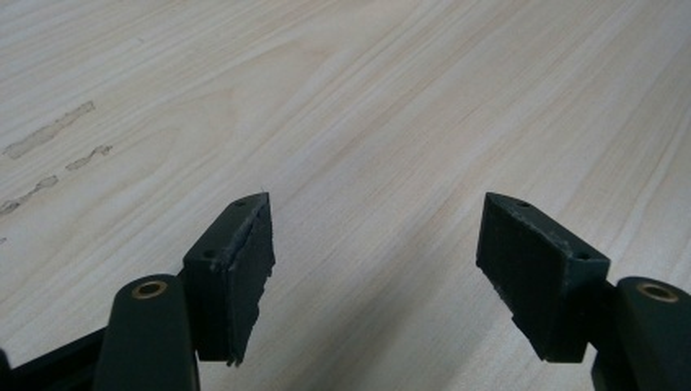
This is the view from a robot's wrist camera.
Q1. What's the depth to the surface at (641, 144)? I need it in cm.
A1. The z-distance from the camera to the surface at (641, 144) is 17 cm.

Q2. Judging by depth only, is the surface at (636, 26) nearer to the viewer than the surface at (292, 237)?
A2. no

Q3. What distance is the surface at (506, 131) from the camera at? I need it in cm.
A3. The surface at (506, 131) appears at a camera distance of 17 cm.

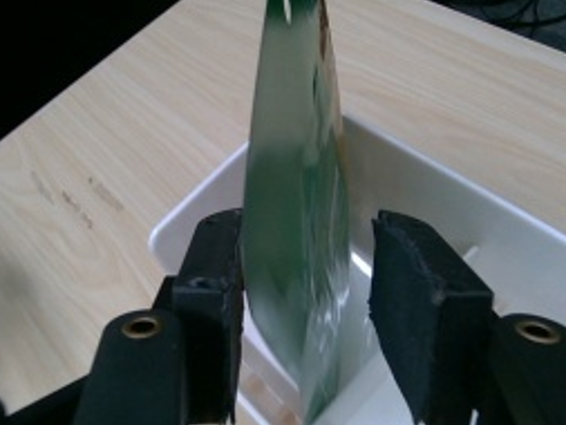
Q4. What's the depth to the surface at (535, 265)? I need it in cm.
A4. The z-distance from the camera to the surface at (535, 265) is 23 cm.

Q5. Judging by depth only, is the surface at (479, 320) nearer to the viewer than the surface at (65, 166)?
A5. yes

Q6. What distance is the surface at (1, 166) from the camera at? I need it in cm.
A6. The surface at (1, 166) appears at a camera distance of 43 cm.

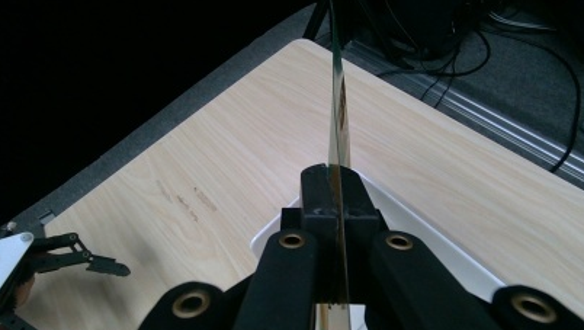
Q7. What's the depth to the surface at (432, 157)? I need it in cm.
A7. The z-distance from the camera to the surface at (432, 157) is 40 cm.

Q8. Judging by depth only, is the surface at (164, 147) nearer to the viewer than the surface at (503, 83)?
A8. yes

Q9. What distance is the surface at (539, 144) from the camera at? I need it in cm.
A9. The surface at (539, 144) appears at a camera distance of 108 cm.

